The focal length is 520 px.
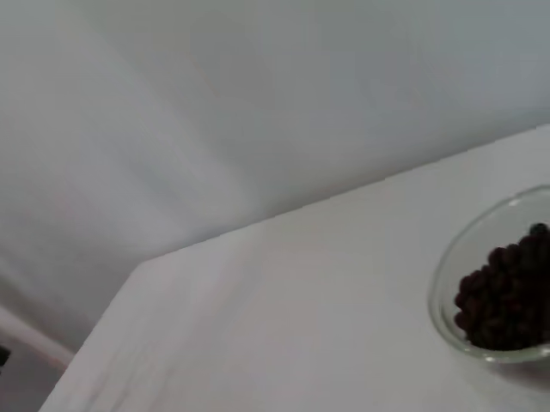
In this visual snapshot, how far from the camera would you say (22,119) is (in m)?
0.644

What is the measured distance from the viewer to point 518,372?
200 millimetres

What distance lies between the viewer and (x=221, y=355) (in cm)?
46.9

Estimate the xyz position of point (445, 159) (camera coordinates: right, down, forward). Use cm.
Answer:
(13.2, -3.8, 41.8)

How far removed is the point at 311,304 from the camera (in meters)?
0.417

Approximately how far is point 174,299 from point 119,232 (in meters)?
0.195

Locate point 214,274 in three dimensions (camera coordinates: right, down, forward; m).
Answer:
(-0.078, 0.078, 0.607)

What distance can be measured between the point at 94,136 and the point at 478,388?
510mm

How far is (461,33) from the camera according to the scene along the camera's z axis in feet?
1.189

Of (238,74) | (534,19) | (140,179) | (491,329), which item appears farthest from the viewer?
(140,179)

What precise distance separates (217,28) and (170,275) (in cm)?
38.5

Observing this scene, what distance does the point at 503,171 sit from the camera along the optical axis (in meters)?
0.358

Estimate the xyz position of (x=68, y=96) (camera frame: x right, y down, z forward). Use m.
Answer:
(-0.235, -0.123, 0.582)

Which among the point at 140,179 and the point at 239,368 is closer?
the point at 239,368

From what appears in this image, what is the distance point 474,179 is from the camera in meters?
0.373

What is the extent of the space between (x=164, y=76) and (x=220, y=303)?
0.234 meters

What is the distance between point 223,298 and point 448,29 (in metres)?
0.335

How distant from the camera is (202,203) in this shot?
2.133 feet

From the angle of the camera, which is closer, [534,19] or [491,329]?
[491,329]

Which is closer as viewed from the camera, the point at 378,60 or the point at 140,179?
the point at 378,60

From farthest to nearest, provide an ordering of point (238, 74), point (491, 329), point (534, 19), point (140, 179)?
point (140, 179) → point (238, 74) → point (534, 19) → point (491, 329)

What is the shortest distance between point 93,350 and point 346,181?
1.516 ft

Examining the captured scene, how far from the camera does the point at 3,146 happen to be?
0.708 meters
